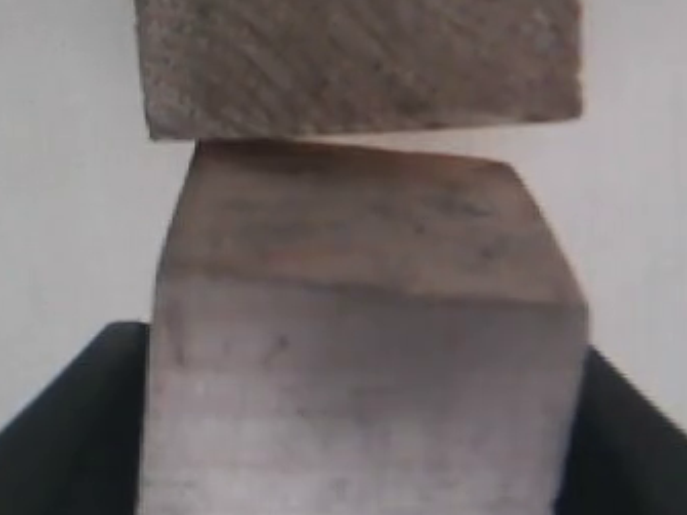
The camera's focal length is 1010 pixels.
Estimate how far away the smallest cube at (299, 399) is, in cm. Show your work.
True size ≈ 3.8 cm
Edge pixels: (145, 388), (570, 420)
Size in pixels = sqrt((570 - 145)^2 + (420 - 388)^2) = 426 px
Depth = focal length * true size / size in pixels = 1010 * 3.8 / 426 = 9.0 cm
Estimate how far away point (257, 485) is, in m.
0.091
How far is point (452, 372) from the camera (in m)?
0.088
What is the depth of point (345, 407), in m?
0.089
